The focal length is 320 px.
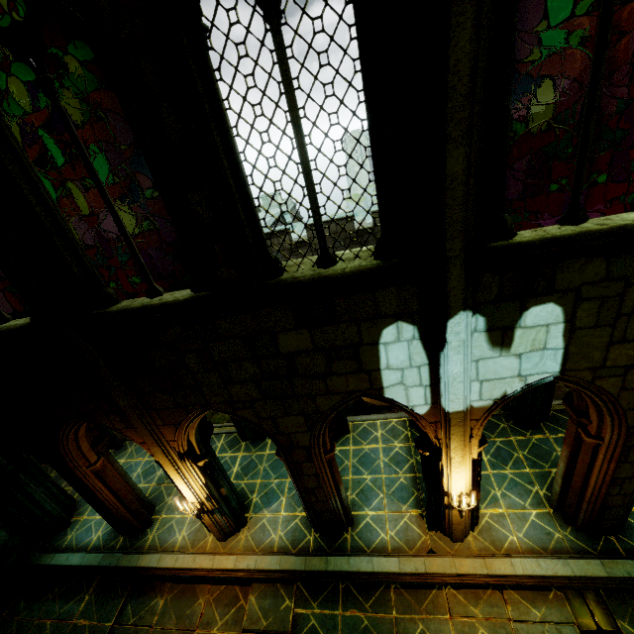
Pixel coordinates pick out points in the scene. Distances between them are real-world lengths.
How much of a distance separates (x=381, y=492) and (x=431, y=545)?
65.1 inches

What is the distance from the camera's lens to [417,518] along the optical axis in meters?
7.98

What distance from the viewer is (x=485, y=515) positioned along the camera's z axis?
7695mm

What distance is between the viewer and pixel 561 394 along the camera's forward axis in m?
18.8

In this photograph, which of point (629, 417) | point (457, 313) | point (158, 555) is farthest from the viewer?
point (158, 555)

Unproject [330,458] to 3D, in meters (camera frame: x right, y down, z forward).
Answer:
(0.29, 3.02, 6.79)

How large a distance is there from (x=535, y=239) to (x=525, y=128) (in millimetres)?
60522

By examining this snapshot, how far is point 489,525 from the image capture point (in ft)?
24.6

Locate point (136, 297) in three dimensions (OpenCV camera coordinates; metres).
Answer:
(-3.03, -0.32, 5.31)

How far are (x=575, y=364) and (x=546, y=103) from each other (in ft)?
202

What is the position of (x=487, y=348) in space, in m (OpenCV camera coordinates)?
(2.56, 0.47, 4.75)

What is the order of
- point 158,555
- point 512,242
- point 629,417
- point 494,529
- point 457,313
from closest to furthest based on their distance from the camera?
point 512,242 < point 457,313 < point 629,417 < point 494,529 < point 158,555

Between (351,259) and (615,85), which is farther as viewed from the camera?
(615,85)

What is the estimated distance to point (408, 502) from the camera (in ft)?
27.3

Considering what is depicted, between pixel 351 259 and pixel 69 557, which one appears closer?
pixel 351 259

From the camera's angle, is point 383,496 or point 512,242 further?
point 383,496

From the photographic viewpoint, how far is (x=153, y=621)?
299 inches

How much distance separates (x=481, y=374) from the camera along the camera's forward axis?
5.01 metres

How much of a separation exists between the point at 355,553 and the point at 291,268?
708 cm

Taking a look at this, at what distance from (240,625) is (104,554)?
4490mm

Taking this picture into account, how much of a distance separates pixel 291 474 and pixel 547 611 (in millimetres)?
5626

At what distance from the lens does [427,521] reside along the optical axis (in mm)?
7750

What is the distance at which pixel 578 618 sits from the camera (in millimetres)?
6180
